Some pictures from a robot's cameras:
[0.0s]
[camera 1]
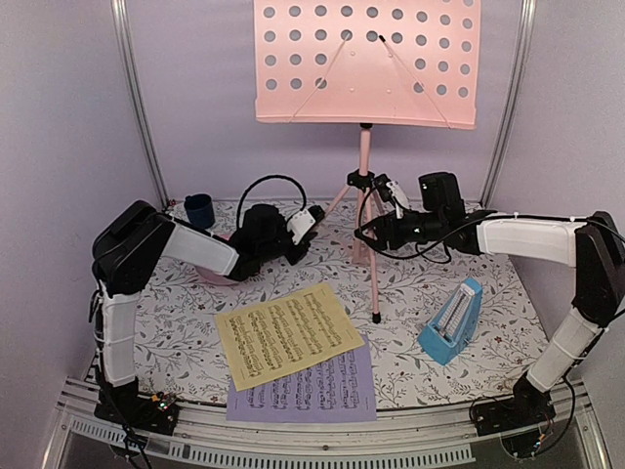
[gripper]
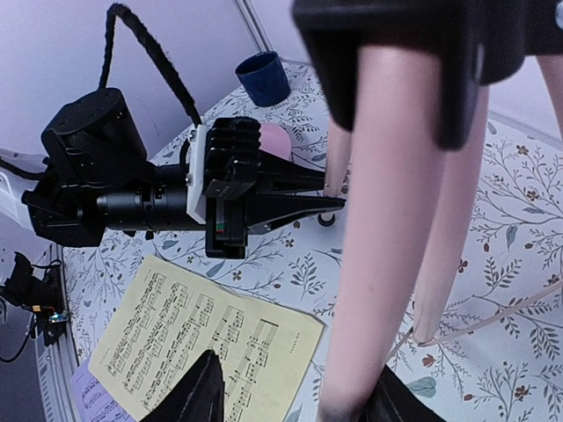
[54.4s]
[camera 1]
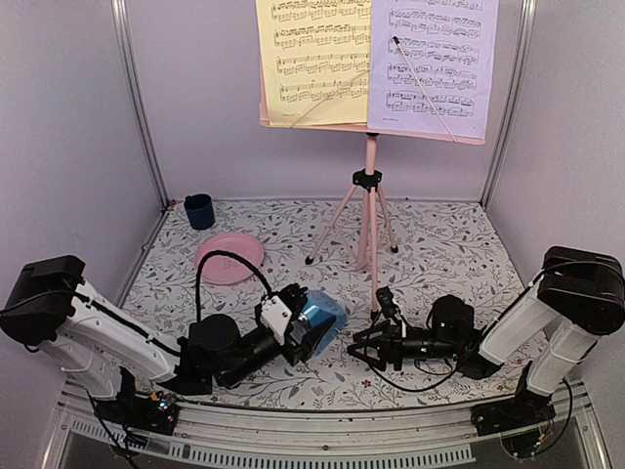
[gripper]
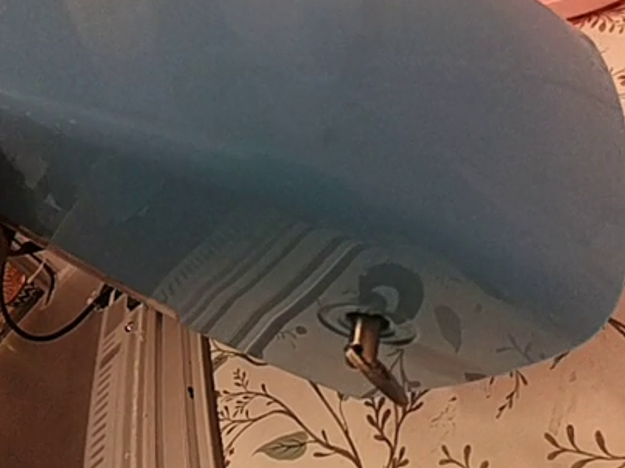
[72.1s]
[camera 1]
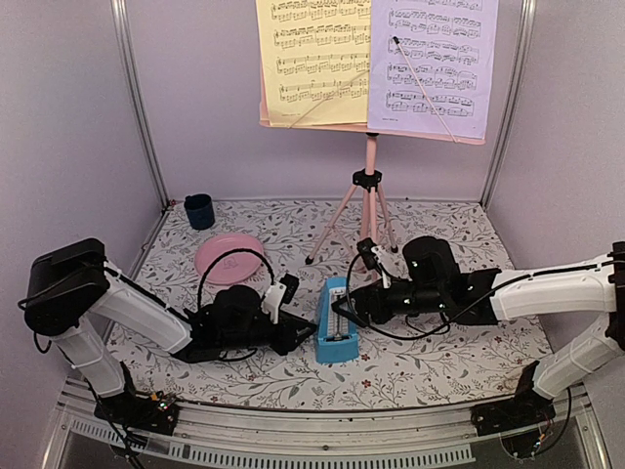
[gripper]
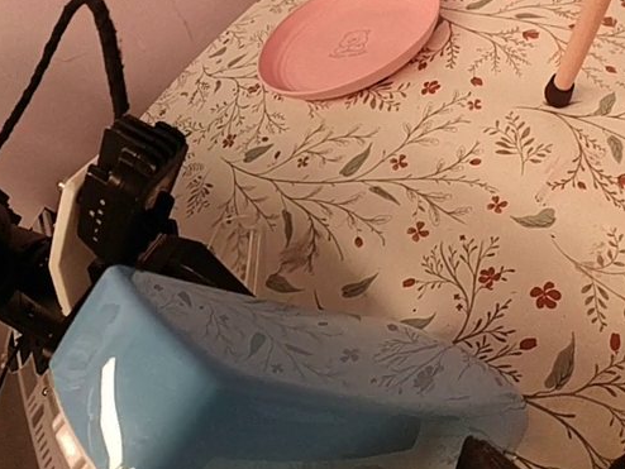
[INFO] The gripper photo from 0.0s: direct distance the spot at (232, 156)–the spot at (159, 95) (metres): 0.63
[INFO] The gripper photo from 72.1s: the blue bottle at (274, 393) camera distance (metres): 0.06
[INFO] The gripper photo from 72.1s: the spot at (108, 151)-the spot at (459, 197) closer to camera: spot at (108, 151)
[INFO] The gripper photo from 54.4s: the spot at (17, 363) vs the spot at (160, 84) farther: spot at (17, 363)
